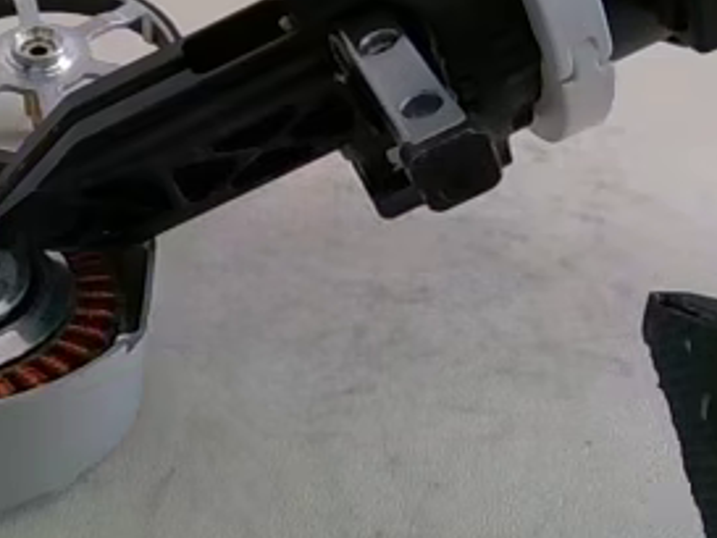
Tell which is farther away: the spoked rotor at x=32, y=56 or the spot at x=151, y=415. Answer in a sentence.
Between the spoked rotor at x=32, y=56 and the spot at x=151, y=415, the more distant from the lens is the spoked rotor at x=32, y=56.
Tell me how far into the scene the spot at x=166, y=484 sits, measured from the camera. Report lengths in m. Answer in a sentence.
The z-distance from the camera to the spot at x=166, y=484 is 0.188 m.
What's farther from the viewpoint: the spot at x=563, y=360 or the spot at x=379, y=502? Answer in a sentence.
As for the spot at x=563, y=360 and the spot at x=379, y=502, the farther away is the spot at x=563, y=360.
